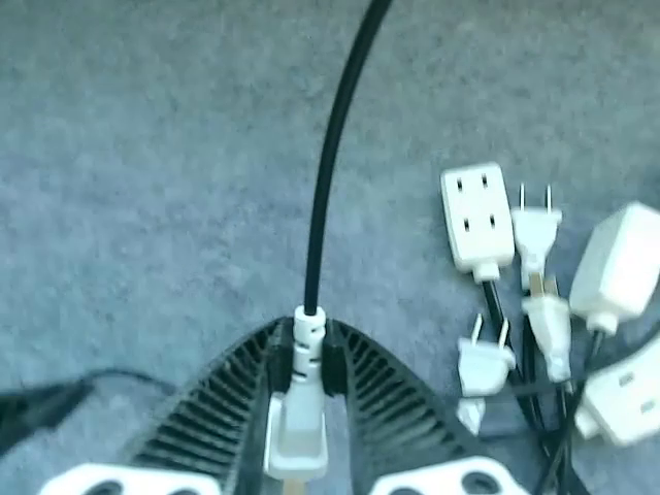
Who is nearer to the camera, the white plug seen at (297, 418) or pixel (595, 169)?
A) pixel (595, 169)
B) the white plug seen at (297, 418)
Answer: B
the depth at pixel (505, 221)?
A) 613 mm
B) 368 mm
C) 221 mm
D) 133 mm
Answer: C
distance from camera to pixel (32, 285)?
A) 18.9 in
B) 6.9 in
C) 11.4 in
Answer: C
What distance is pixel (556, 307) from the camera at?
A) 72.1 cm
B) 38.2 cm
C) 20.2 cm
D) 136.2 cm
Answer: C
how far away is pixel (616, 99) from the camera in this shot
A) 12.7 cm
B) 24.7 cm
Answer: B
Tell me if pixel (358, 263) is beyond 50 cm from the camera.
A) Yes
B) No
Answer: B
